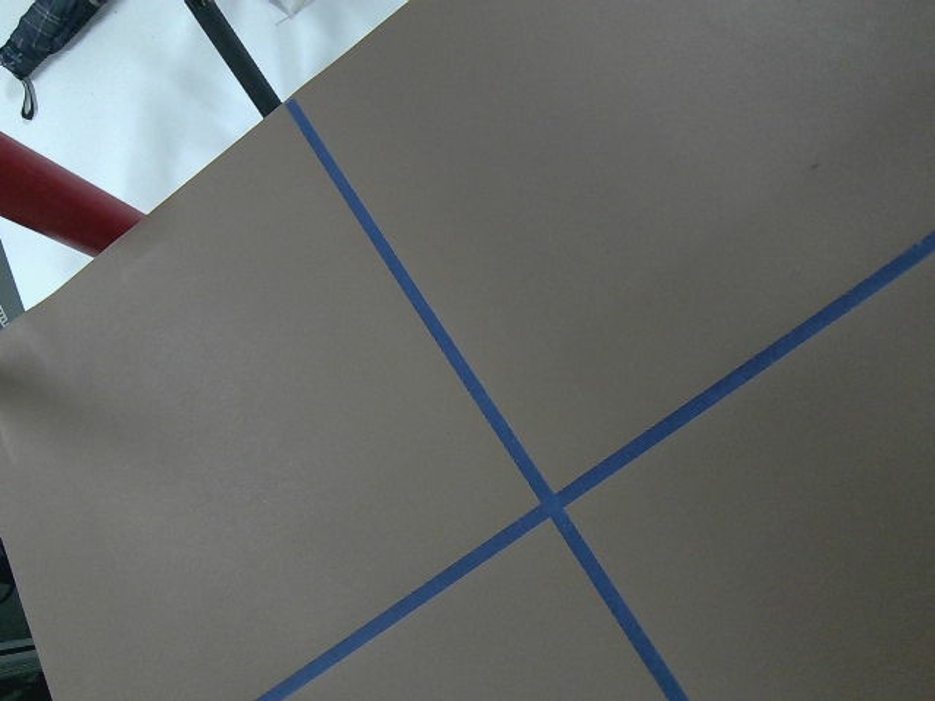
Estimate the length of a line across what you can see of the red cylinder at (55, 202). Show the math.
Actual size ≈ 5.7 cm
Edge pixels: (39, 232), (71, 174)
Size in the image = √((71 - 39)² + (232 - 174)²) = 66 px
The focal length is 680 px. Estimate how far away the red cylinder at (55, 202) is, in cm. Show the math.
Depth = focal length · actual size / size in the image = 680 · 5.7 / 66 = 58.7 cm
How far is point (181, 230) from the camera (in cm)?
57.2
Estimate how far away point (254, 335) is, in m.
0.526
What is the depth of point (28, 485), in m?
0.561
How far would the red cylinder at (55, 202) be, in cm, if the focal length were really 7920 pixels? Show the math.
Depth = focal length · actual size / size in the image = 7920 · 5.7 / 66 = 684.0 cm
